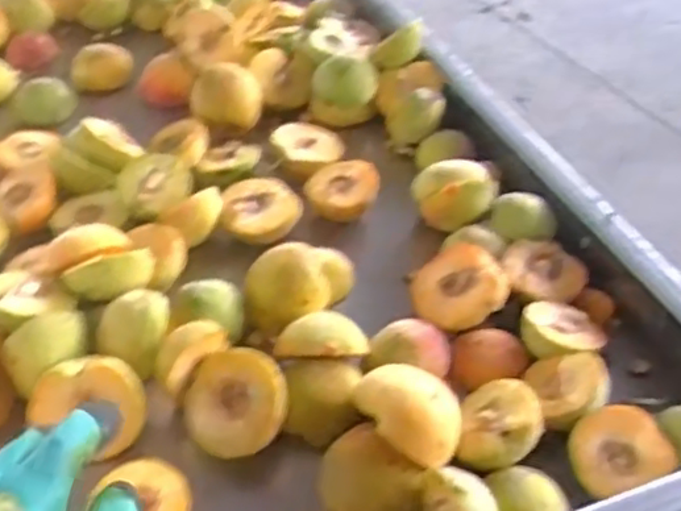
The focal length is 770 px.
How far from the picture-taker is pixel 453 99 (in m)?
0.74

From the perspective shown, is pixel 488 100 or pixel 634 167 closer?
pixel 488 100

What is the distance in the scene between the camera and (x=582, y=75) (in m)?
1.70

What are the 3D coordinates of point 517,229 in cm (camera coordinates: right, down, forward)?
(13.8, -2.0, 60.7)

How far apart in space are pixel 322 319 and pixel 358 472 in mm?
104

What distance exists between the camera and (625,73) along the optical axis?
5.738 ft

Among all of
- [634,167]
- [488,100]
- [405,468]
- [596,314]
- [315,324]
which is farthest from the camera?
[634,167]

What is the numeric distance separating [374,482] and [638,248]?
0.26 m

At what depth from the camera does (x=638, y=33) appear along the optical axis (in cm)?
187.9

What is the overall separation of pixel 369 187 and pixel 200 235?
15.0 centimetres

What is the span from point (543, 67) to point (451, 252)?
4.128 feet

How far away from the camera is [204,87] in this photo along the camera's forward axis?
28.77 inches

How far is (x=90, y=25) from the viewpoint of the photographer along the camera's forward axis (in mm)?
920

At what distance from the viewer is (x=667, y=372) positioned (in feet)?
1.82

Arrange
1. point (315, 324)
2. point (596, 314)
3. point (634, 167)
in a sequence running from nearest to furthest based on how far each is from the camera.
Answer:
1. point (315, 324)
2. point (596, 314)
3. point (634, 167)

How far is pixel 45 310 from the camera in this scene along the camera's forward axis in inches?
20.18

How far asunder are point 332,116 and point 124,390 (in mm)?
391

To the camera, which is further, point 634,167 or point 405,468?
point 634,167

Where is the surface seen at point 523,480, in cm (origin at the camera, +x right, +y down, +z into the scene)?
(10.8, 13.3, 45.9)

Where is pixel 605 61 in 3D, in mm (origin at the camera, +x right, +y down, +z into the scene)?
(609, -448, 1800)

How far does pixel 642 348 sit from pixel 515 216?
0.13m

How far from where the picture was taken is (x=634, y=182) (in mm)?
1403

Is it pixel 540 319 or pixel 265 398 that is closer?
pixel 265 398
